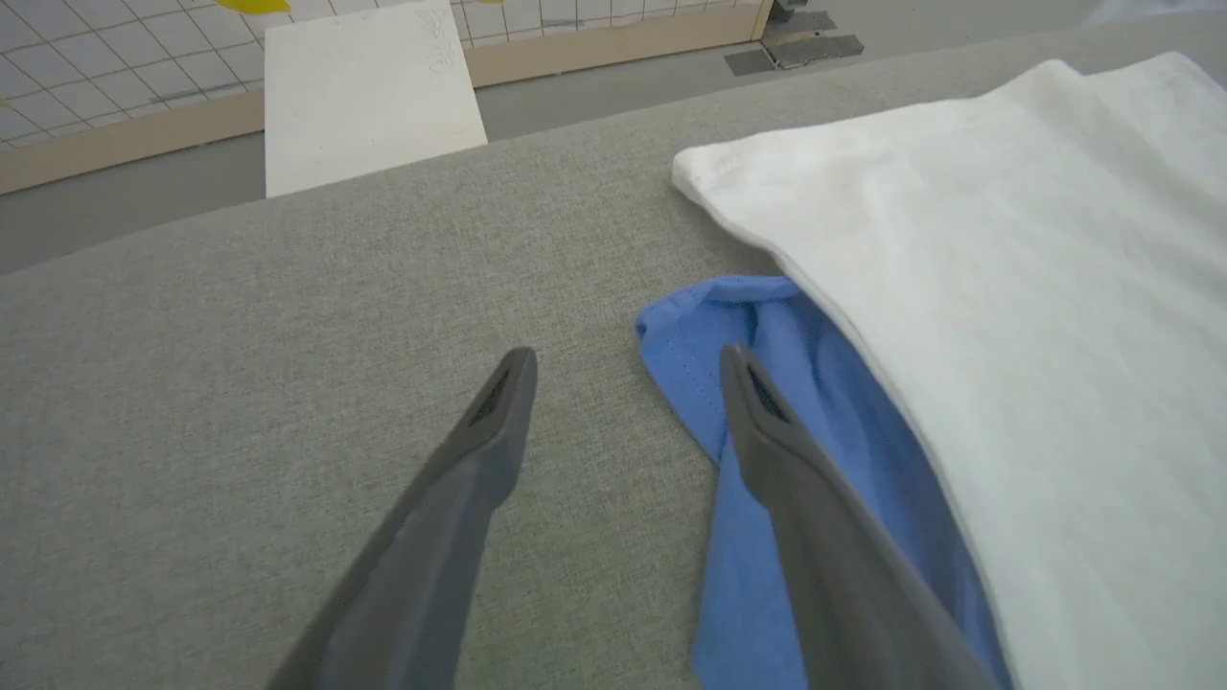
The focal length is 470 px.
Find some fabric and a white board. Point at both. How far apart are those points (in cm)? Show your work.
Fabric: pixel (755, 312), depth ~ 16.3 cm
White board: pixel (368, 87), depth ~ 50.4 cm
Gap in the image plane ~ 40.9 cm
Depth gap = 50.4 - 16.3 = 34.1 cm
Total distance = sqrt(gap in the image plane**2 + depth gap**2) = sqrt(40.9**2 + 34.1**2) = 53.3 cm
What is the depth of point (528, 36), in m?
0.654
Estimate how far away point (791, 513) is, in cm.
7.2
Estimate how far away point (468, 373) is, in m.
0.154
